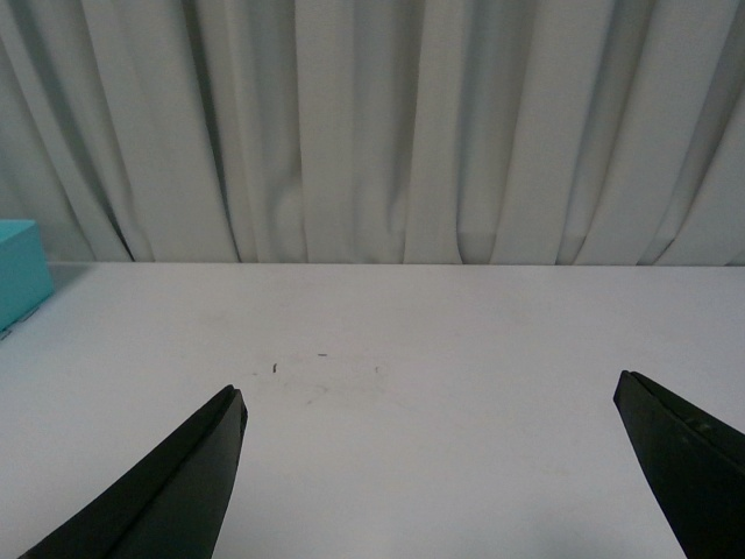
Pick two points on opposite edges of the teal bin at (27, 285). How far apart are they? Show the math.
Actual size ~ 11.6 cm
Opposite edges: (26, 220), (26, 313)
Apparent size = 313 - 220 = 93 px
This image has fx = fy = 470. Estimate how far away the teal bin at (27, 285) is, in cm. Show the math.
Depth = focal length * actual size / apparent size = 470 * 11.6 / 93 = 58.6 cm
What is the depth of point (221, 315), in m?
0.584
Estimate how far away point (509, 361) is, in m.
0.499
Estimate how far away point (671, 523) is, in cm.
8.5
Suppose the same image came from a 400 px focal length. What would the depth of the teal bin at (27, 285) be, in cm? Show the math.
Depth = focal length * actual size / apparent size = 400 * 11.6 / 93 = 49.9 cm
